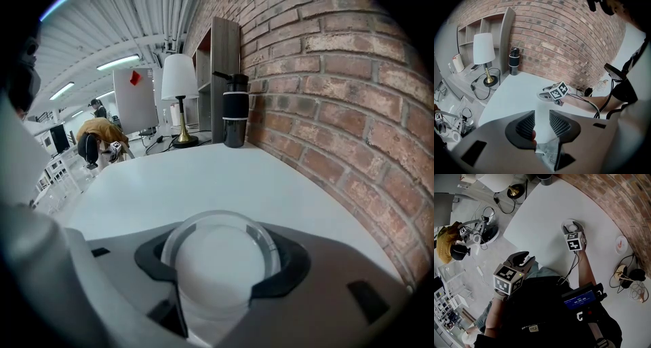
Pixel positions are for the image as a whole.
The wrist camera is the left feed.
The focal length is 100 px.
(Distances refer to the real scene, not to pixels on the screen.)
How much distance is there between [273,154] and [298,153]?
0.097 meters

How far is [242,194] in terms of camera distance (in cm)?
19.1

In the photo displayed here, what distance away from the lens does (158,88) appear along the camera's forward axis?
1.056 meters

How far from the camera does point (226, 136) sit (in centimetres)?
37.4

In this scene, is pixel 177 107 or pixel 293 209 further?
pixel 177 107

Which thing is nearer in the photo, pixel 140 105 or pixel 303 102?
pixel 303 102

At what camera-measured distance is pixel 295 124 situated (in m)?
0.228

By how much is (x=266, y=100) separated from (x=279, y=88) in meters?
0.064

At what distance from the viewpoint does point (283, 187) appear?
202 mm

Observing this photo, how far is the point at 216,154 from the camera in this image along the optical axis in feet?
1.089

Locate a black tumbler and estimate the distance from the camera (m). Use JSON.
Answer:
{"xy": [236, 110], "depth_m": 0.301}

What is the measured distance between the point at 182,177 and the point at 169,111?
105.9cm

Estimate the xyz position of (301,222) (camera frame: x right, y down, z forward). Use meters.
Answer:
(0.137, 0.081, 0.134)

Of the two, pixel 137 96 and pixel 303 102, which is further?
pixel 137 96

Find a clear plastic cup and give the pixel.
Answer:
(221, 261)

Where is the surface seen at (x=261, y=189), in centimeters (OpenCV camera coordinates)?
(8.7, 3.3, 20.1)

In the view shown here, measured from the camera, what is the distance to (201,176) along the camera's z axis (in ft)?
0.770

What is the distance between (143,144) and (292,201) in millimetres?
3740

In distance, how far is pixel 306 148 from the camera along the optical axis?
0.217m
